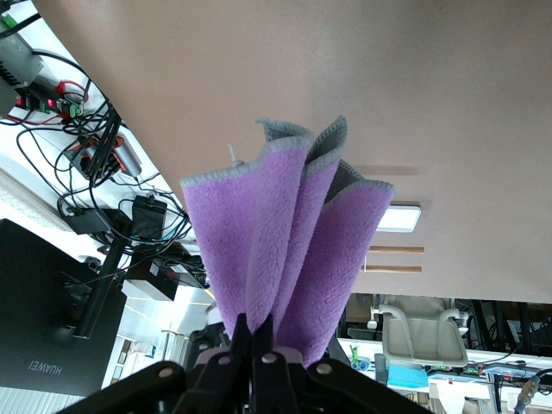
Q1. At which pixel can you see the towel, and how far away, in centimetres? It may not be in the frame, in which case answer 'NOT_FOUND'.
A1. (276, 234), 14 cm

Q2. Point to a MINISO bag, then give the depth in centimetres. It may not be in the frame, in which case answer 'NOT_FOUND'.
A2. NOT_FOUND

Q3. How much distance separates the camera from the spot at (465, 144) (centimetres)? Leave out the unit.
A3. 57

Q4. distance camera the spot at (182, 142)
(in centimetres) Leave out the unit.
A4. 65

